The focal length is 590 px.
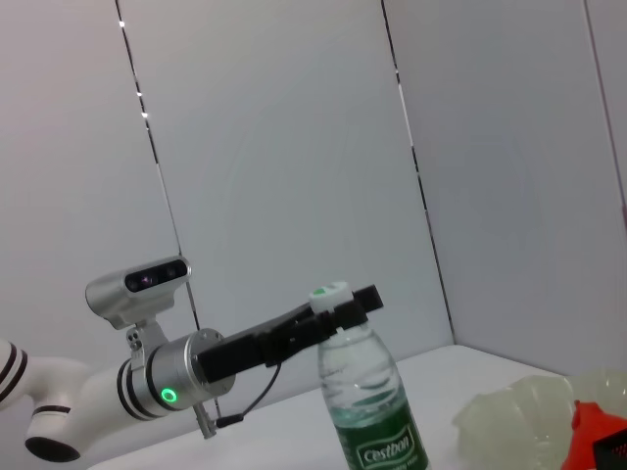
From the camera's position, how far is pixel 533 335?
2.609ft

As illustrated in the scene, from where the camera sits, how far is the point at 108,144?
2.752ft

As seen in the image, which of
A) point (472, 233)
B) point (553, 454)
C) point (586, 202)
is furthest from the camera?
point (472, 233)

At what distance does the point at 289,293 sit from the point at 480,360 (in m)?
0.30

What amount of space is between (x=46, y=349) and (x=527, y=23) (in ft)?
2.42

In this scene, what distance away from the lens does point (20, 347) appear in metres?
0.81

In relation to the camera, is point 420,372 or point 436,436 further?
point 420,372

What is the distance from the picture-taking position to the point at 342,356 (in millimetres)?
439

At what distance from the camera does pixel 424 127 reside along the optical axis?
930 millimetres

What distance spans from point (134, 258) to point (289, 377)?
0.962ft

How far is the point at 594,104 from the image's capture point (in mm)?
610

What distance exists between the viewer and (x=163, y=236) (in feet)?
2.83

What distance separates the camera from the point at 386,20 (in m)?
0.96

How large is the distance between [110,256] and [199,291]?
5.28 inches

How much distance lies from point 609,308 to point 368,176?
42.0cm

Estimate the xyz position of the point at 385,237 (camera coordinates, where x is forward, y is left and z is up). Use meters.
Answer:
(0.963, -0.106, -0.002)

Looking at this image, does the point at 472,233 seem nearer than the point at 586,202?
No

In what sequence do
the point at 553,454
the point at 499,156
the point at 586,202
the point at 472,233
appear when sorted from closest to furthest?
1. the point at 553,454
2. the point at 586,202
3. the point at 499,156
4. the point at 472,233

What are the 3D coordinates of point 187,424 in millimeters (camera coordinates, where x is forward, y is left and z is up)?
(872, 193, -275)

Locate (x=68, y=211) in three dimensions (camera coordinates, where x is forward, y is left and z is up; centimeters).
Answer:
(82.4, 34.7, 3.5)

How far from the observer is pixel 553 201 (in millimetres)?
700

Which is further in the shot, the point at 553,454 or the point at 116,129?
the point at 116,129

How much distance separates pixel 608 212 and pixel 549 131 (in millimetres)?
117
